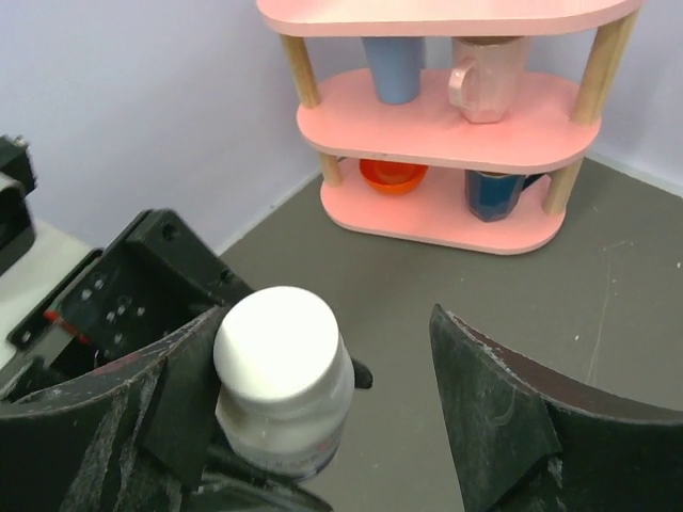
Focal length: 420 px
true distance the point at (148, 336) to the point at (328, 259): 52.0 centimeters.
the point at (465, 380) depth: 11.1 centimeters.
camera depth of the point at (36, 305): 15.8 centimeters.
the point at (148, 336) vs the point at (210, 159) farther: The point at (210, 159).
viewer distance to the point at (328, 259): 69.6 centimeters.
the point at (226, 187) z-depth: 73.8 centimeters.
viewer distance to the point at (649, 255): 59.4 centimeters.
